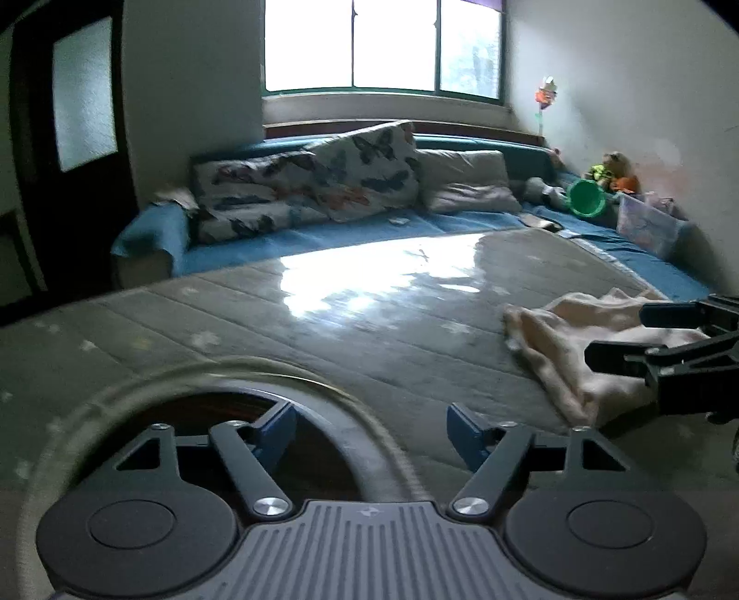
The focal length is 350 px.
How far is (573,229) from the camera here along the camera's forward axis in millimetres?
1519

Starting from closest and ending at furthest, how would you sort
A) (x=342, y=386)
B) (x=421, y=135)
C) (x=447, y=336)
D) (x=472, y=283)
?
(x=342, y=386) → (x=447, y=336) → (x=472, y=283) → (x=421, y=135)

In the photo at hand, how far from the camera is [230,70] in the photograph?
4.303 ft

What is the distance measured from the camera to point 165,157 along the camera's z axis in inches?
56.64

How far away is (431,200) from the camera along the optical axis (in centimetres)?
169.9

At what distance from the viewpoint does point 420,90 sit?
2269 mm

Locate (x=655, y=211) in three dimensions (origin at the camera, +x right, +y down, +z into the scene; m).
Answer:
(1.477, -0.584, 1.262)

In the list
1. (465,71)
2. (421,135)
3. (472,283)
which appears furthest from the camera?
(465,71)

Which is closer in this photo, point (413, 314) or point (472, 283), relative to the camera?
point (413, 314)

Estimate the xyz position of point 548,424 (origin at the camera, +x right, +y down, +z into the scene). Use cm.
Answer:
(13.2, 7.6, 22.5)

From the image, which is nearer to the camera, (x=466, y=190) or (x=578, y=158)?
(x=466, y=190)

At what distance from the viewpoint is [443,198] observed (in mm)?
1682

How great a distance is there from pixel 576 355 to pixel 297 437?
23.3 cm

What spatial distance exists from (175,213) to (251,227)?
343 millimetres

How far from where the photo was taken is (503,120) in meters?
2.442

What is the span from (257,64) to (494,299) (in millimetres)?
1801

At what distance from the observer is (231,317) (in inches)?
13.33

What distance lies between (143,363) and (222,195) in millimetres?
1400

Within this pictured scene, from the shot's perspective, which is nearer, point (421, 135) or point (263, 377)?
point (263, 377)

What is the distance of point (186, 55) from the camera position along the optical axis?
1.163 m

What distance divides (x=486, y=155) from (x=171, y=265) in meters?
1.740

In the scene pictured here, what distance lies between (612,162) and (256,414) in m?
2.367

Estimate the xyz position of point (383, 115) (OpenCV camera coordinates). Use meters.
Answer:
(0.080, -1.526, 2.193)
